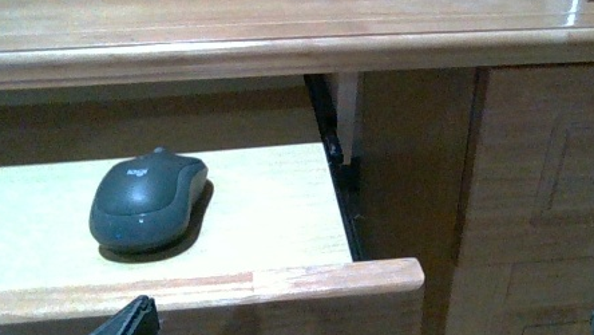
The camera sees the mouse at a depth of 11 inches.
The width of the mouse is 2 inches.
